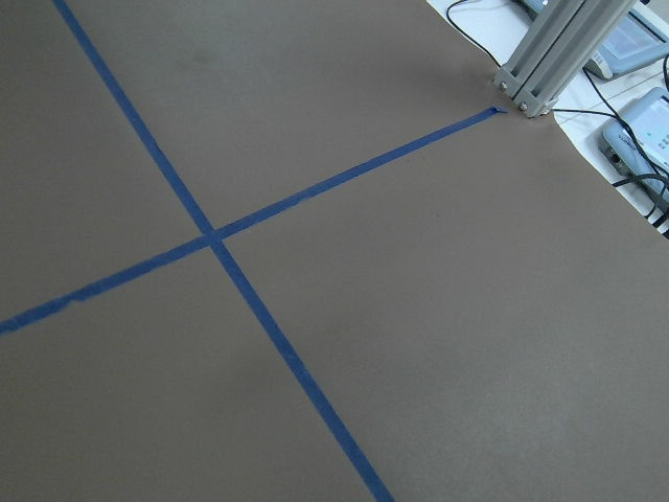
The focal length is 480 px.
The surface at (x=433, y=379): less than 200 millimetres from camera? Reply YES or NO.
NO.
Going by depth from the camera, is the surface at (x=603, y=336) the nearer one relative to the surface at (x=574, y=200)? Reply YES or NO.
YES.
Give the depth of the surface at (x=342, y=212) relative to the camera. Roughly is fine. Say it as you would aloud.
Four hundred ten millimetres.
